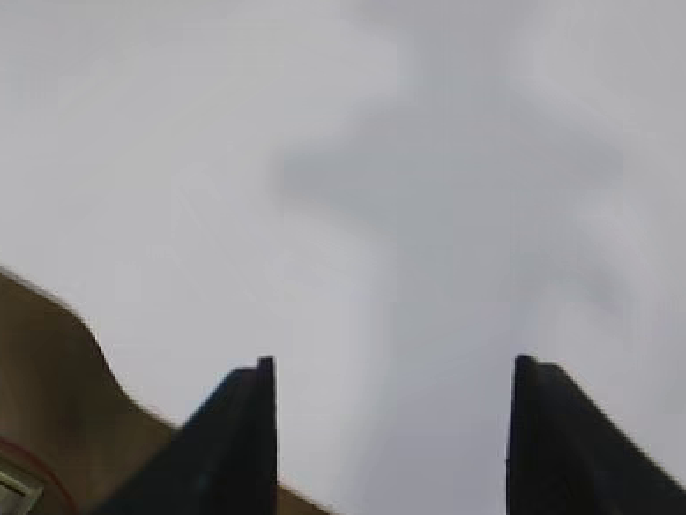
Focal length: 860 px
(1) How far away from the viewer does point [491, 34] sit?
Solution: 505 mm
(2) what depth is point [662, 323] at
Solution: 461 mm
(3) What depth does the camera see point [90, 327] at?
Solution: 418 mm
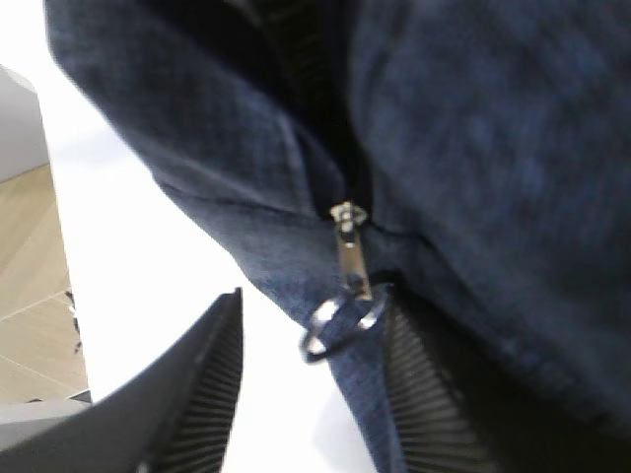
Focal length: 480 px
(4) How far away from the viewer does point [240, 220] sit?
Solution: 123 mm
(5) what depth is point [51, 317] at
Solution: 1014 mm
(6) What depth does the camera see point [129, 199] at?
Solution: 230 mm
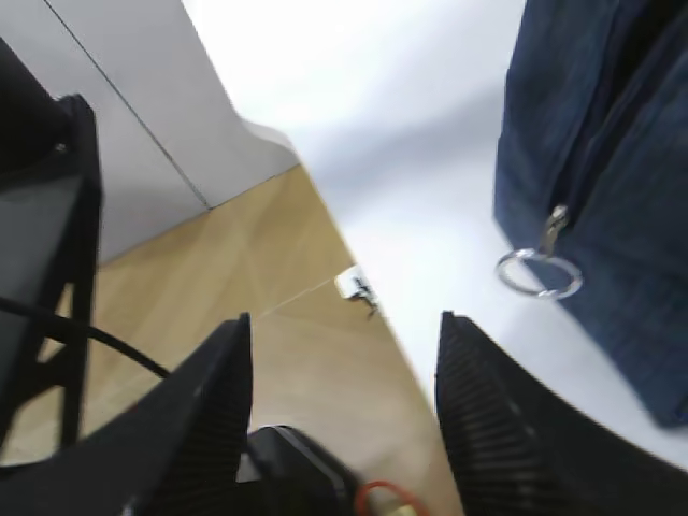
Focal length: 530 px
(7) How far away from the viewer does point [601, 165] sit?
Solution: 153 mm
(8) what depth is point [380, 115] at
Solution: 369 mm
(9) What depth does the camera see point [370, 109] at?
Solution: 375 mm
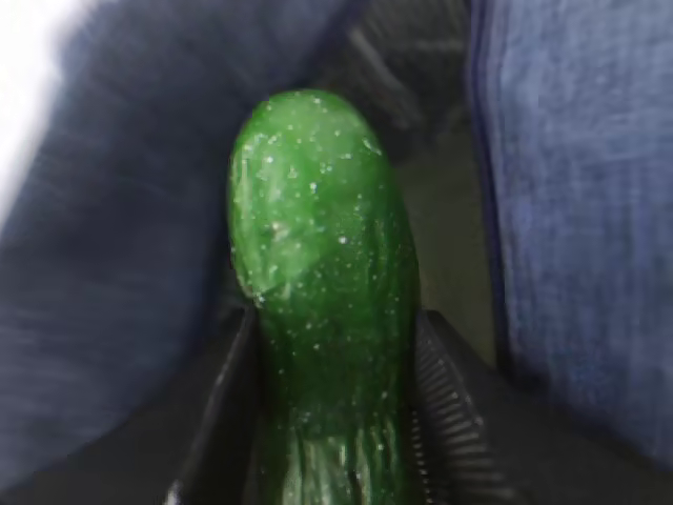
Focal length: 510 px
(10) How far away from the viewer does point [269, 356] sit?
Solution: 103 mm
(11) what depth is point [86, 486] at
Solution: 58 mm
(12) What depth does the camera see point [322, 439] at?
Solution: 100 mm
